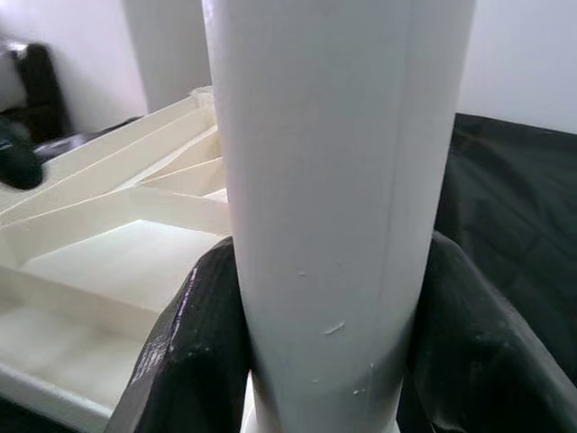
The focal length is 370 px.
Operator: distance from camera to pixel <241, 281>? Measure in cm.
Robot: 6.5 cm
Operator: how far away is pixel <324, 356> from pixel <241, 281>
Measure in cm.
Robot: 1.9 cm
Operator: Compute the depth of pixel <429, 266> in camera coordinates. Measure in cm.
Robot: 6.8 cm
